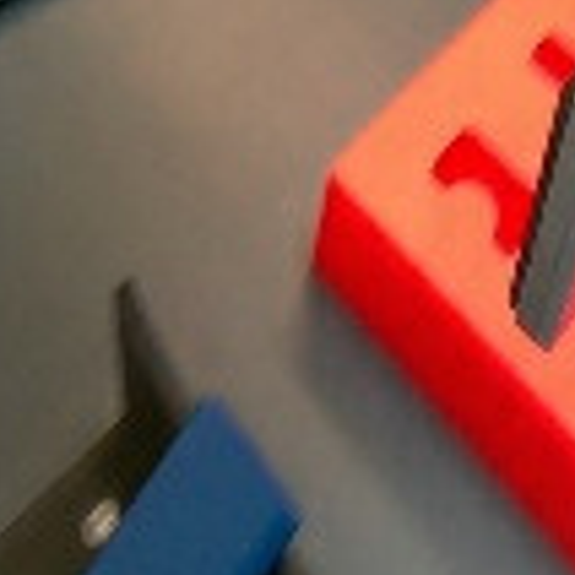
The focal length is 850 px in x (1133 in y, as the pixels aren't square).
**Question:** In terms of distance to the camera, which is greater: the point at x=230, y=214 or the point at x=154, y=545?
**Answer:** the point at x=230, y=214

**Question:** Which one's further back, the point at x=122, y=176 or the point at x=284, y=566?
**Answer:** the point at x=122, y=176

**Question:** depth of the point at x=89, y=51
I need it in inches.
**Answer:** 15.6 in

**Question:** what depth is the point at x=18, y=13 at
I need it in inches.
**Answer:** 15.8 in

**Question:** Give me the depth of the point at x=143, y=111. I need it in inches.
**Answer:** 15.2 in

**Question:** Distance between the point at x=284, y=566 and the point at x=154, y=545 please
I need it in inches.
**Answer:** 1.5 in

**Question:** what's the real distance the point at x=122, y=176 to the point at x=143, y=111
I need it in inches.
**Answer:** 1.2 in

